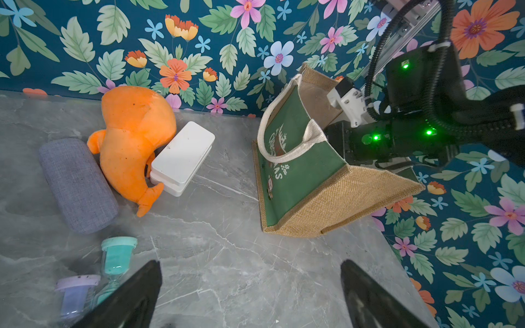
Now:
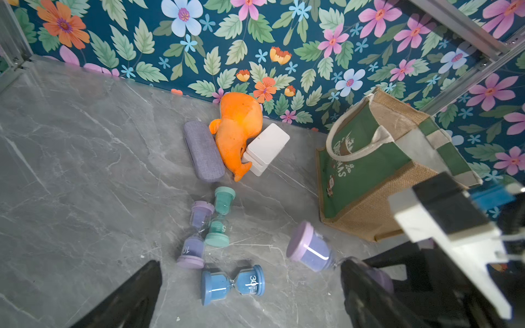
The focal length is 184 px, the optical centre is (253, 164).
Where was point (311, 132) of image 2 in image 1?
[246, 121]
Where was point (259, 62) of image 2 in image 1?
[155, 39]
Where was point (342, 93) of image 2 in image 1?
[273, 72]
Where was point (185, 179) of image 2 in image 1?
[49, 237]
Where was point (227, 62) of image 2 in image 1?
[103, 42]
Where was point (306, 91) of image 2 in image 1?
[230, 73]
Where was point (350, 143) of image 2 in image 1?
[283, 139]
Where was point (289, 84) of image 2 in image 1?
[207, 66]
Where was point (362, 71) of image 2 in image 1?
[291, 44]
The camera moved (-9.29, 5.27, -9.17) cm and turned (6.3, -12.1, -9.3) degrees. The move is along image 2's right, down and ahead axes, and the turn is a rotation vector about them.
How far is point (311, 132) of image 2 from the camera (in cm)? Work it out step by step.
In image 1: (246, 121)
Lens distortion: small
With the camera's turn undone = (246, 121) rotated by (-6.3, 12.1, 9.3) degrees = (290, 144)
Parallax in x = 290 - 311 = -21 px
Pixels from centre = 290 - 253 = 37 px
Depth = (focal length · move right - pixels from centre · move ahead) / parallax = (184 · (-9.29) - 37 · (-9.17)) / (-21) = (-1709.36 - (-339.29)) / (-21) = -1370.07 / (-21) = 65.2 cm
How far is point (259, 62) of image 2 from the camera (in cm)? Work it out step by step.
In image 1: (155, 39)
Lens distortion: small, but non-square pixels can throw off triangulation
Depth by eye ≈ 49.7 cm
